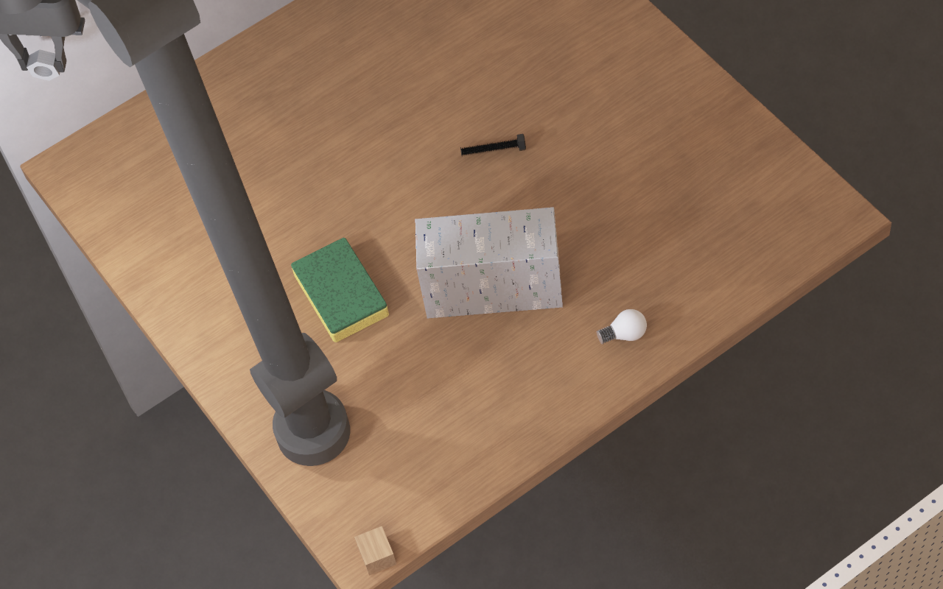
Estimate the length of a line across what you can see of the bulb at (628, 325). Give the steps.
Physical size: about 4.6 cm
Opposite edges: (604, 328), (646, 323)
Size in pixels = sqrt((646 - 604)^2 + (328 - 323)^2) = 42 px
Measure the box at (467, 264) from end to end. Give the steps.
Physical size: about 15.4 cm
Opposite edges: (417, 268), (559, 257)
Size in pixels = sqrt((559 - 417)^2 + (268 - 257)^2) = 142 px
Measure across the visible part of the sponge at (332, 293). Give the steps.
Physical size: about 7.2 cm
Opposite edges: (312, 305), (367, 273)
Size in pixels = sqrt((367 - 312)^2 + (305 - 273)^2) = 64 px
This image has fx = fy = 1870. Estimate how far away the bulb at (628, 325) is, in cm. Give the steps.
Depth = focal length * physical size / size in pixels = 1870 * 4.6 / 42 = 204.8 cm
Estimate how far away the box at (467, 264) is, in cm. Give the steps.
Depth = focal length * physical size / size in pixels = 1870 * 15.4 / 142 = 202.8 cm
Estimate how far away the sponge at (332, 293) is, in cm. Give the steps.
Depth = focal length * physical size / size in pixels = 1870 * 7.2 / 64 = 210.4 cm
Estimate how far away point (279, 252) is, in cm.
218.2
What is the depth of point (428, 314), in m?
2.107
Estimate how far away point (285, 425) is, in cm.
201.8
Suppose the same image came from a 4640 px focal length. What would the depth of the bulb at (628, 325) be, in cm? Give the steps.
Depth = focal length * physical size / size in pixels = 4640 * 4.6 / 42 = 508.2 cm
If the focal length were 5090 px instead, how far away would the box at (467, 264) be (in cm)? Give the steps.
Depth = focal length * physical size / size in pixels = 5090 * 15.4 / 142 = 552.0 cm
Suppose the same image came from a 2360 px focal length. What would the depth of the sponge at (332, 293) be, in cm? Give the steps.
Depth = focal length * physical size / size in pixels = 2360 * 7.2 / 64 = 265.5 cm
